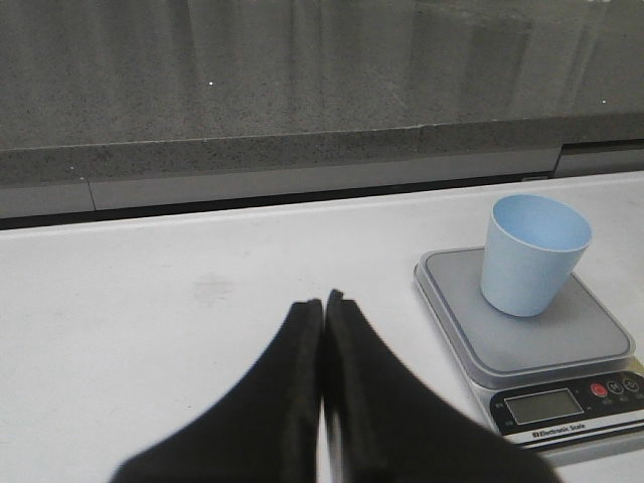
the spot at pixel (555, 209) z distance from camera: 402 millimetres
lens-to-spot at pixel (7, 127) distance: 526 millimetres
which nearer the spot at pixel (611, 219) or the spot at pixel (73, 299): the spot at pixel (73, 299)
